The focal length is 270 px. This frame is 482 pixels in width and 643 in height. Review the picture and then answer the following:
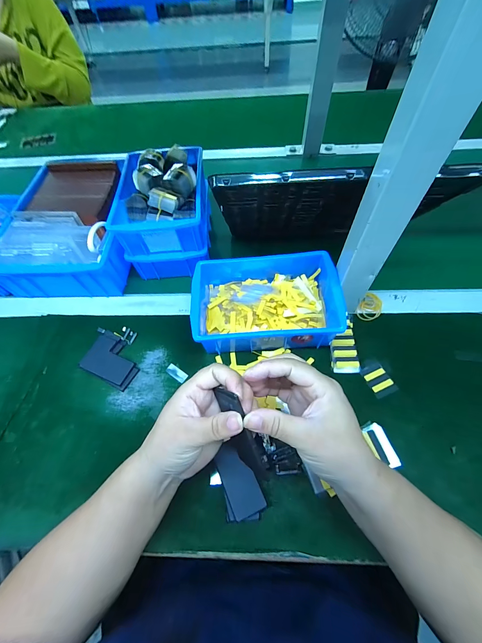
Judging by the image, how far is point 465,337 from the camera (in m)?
0.39

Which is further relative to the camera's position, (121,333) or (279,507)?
(121,333)

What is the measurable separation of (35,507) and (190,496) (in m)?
0.18

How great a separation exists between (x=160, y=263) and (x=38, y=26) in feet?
3.65

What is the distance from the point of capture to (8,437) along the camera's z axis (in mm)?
350

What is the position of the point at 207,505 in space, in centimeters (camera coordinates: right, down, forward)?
(-3.8, 20.8, 30.4)

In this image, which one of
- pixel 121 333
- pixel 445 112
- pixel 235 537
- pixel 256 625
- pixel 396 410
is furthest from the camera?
pixel 121 333

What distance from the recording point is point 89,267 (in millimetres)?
393

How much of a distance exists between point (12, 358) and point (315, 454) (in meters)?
0.46

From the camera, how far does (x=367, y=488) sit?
204 millimetres

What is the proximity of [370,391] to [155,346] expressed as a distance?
0.31 metres

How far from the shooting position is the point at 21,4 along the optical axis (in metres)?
0.85

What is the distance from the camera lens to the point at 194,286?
1.248 feet

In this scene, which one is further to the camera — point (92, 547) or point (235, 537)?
point (235, 537)

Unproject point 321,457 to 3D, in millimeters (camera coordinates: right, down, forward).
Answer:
(60, 101, 199)

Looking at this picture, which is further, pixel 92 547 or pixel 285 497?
pixel 285 497

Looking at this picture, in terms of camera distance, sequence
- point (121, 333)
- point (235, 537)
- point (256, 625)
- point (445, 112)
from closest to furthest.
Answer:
point (445, 112), point (256, 625), point (235, 537), point (121, 333)

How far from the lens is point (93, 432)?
35.1 centimetres

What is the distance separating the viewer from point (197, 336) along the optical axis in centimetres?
34.4

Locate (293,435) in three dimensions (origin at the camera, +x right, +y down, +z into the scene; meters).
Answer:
(0.040, 0.087, 0.203)

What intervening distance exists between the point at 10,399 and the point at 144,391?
0.614ft

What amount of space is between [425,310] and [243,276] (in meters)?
0.29

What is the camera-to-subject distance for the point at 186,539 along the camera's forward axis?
289mm
